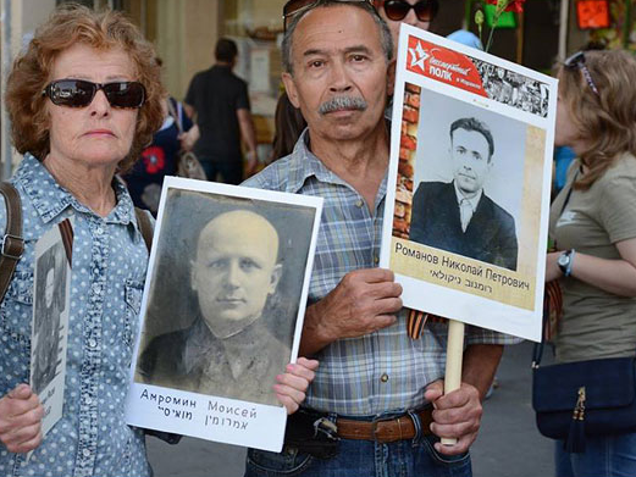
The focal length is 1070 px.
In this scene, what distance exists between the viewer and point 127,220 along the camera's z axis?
2440mm

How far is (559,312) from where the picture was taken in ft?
12.4

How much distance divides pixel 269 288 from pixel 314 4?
0.75m

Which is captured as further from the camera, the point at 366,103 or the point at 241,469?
the point at 241,469

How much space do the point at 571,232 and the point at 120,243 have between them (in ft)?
6.23

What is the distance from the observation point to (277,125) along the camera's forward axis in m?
3.60

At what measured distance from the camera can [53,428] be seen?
2242 millimetres

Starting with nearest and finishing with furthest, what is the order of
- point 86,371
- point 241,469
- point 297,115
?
point 86,371 → point 297,115 → point 241,469

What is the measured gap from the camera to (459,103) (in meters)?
2.45

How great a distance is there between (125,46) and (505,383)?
4.93 m

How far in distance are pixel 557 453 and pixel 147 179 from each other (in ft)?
11.5

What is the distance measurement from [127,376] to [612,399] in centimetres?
185

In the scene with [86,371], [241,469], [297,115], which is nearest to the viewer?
[86,371]

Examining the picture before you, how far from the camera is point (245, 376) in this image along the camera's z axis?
7.60ft

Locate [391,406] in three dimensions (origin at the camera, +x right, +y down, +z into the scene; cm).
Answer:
(17, 39, 252)

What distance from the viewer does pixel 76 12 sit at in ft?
8.04

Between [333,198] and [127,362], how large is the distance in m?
0.64

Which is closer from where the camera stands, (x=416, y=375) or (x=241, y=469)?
(x=416, y=375)

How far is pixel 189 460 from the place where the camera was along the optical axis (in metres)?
5.40

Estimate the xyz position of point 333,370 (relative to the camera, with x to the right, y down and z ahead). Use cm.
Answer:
(4, 31, 252)

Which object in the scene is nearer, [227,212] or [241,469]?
[227,212]

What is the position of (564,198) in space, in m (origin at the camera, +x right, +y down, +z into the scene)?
(0.89, -0.15, 3.87)

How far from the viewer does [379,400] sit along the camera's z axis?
2.51m
